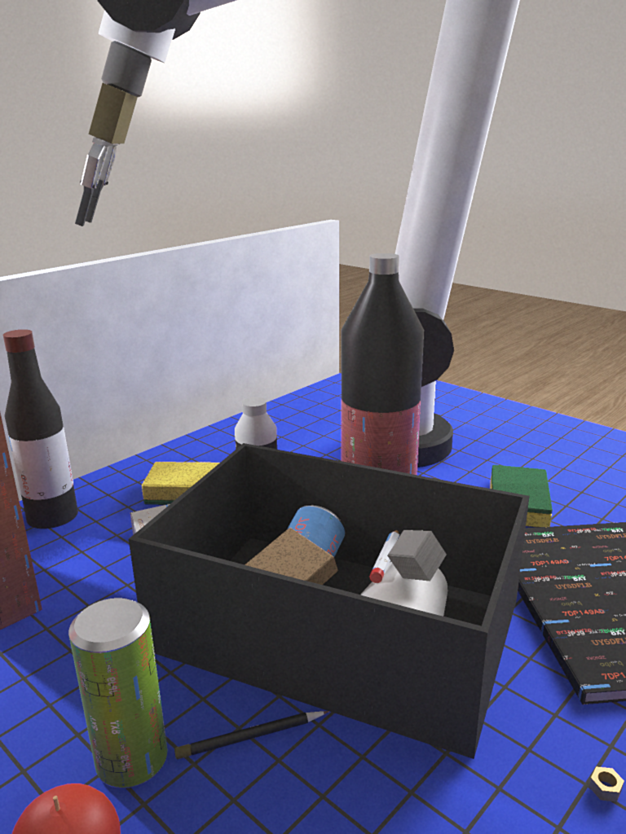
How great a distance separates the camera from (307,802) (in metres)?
0.49

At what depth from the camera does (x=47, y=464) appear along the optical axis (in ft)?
2.62

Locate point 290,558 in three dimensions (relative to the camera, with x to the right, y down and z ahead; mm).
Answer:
(-20, 124, 613)

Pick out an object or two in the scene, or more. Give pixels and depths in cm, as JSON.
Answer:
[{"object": "cube", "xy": [416, 555], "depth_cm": 56.5}, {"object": "bottle", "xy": [381, 374], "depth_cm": 72.0}]

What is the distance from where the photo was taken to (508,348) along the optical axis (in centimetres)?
396.1

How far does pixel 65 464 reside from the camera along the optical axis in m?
0.82

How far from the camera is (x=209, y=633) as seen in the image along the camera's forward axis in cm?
59.3

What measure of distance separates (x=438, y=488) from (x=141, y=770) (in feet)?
1.15

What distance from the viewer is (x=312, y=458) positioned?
28.40 inches

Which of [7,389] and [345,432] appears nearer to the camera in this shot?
[345,432]

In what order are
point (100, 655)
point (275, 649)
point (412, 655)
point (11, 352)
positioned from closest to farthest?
point (100, 655) < point (412, 655) < point (275, 649) < point (11, 352)

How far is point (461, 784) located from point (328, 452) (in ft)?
1.79

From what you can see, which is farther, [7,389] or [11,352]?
[7,389]

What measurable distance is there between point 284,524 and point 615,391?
2.98m

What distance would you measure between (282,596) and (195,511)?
0.547 feet

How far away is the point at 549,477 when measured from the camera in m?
0.92

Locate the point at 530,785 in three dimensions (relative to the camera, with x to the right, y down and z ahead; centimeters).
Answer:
(15.7, 26.6, 50.4)

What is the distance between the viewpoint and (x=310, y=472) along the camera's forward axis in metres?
0.73
